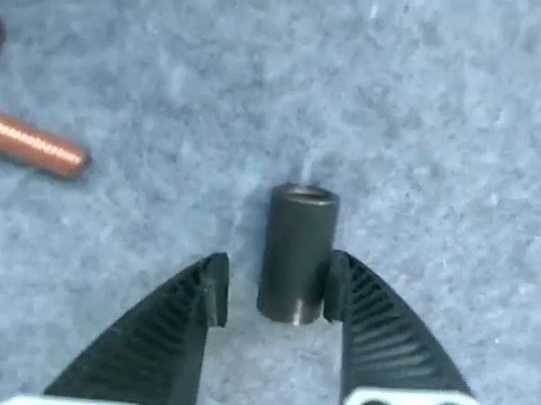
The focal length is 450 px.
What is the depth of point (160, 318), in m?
0.10
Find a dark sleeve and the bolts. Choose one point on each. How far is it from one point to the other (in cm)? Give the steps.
Dark sleeve: at (295, 246), depth ≈ 12.3 cm
Bolts: at (24, 141), depth ≈ 12.2 cm
Offset across the image ≈ 7.9 cm
Depth offset = 12.3 − 12.2 = 0.1 cm
Distance = √(offset across the image² + depth offset²) = √(7.9² + 0.1²) = 7.9 cm
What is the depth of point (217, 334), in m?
0.14
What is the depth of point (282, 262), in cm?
12.5
